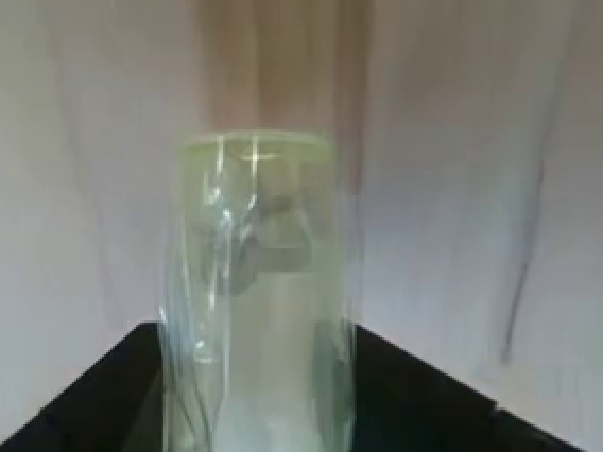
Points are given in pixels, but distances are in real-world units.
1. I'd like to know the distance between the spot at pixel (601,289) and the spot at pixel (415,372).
0.044 meters
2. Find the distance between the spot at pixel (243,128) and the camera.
0.105 meters
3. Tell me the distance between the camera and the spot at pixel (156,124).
0.107 meters
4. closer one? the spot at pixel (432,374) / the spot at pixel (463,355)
the spot at pixel (432,374)
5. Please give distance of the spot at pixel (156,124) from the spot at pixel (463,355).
0.067 meters
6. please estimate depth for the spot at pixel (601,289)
0.115 meters
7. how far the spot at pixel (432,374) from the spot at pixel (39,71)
0.073 meters
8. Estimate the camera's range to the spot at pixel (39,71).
0.104 meters
